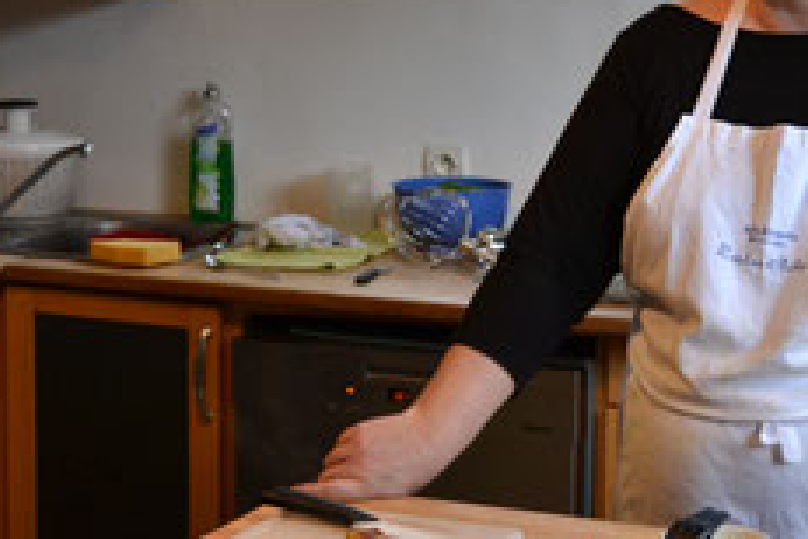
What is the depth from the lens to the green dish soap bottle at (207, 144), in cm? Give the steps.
Edge pixels: (211, 82), (210, 222)
Actual span across the line of sight ≈ 28.5 cm
Apparent span = √((211 − 210)² + (222 − 82)²) = 140 px
Focal length ≈ 2060 px
Depth = focal length × actual span ÷ apparent span = 2060 × 28.5 ÷ 140 = 419.4 cm
